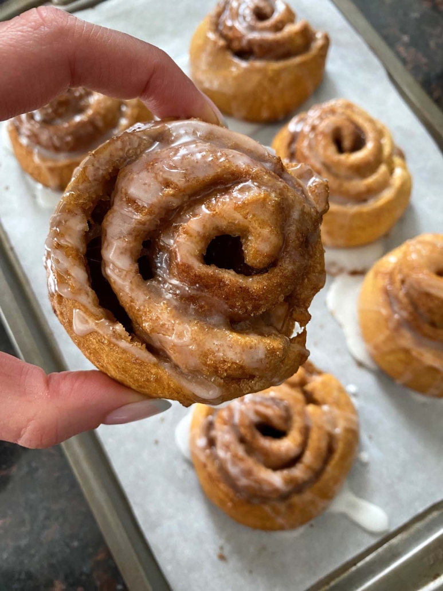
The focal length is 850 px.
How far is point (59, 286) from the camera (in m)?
0.228
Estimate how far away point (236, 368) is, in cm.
22.5
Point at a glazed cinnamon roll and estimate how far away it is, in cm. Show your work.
Pixel: (188, 261)
Edge pixels: (95, 151), (285, 377)
Span in the image = sqrt((285 - 95)^2 + (377 - 151)^2) = 295 px
Physical span: about 8.0 cm
Distance from the camera = focal length * physical span / span in the image = 850 * 8.0 / 295 = 23.1 cm
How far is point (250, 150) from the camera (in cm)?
24.1
